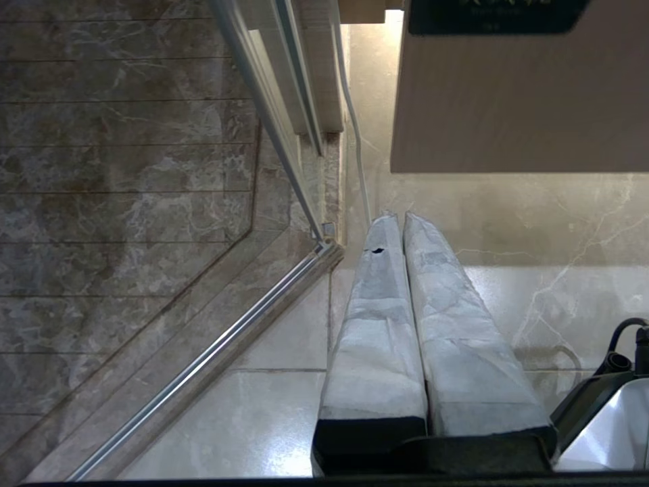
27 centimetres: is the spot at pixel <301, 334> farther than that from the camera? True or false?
true
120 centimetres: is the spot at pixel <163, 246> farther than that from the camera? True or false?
false
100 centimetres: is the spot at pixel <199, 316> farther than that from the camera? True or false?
false
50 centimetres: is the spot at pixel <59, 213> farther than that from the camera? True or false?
true
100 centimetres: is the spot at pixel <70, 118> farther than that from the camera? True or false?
false
